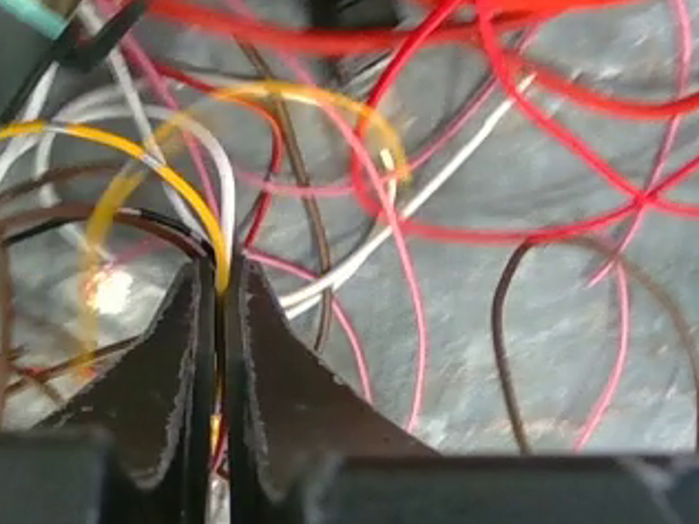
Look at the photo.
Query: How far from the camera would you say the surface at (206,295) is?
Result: The estimated depth of the surface at (206,295) from the camera is 5.0 inches.
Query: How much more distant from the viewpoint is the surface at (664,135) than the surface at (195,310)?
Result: Subtracting the depth of the surface at (195,310) from that of the surface at (664,135) gives 2.6 inches.
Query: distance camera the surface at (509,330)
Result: The estimated depth of the surface at (509,330) from the camera is 7.7 inches.
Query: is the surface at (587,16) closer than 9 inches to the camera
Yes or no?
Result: yes
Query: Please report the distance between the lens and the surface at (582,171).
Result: The estimated depth of the surface at (582,171) from the camera is 7.1 inches.
